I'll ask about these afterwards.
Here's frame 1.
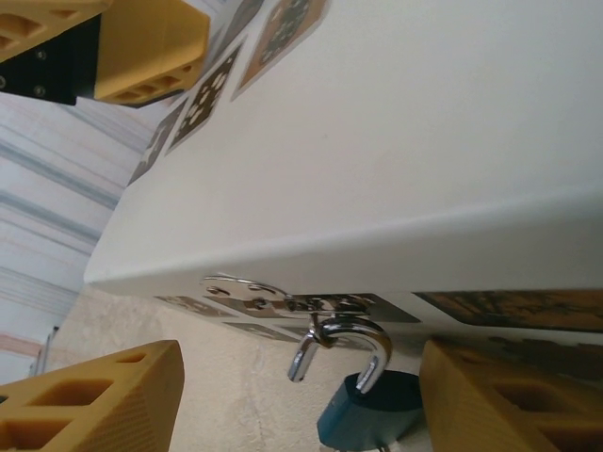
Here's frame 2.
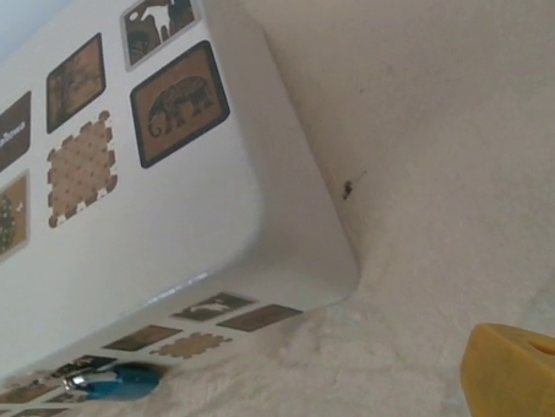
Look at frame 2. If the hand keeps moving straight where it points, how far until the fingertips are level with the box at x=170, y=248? That'd be 5.6 cm.
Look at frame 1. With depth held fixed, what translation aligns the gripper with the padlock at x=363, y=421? Correction is 1.6 cm to the right and 1.9 cm down.
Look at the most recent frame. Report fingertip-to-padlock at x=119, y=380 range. Approximately 13.8 cm.
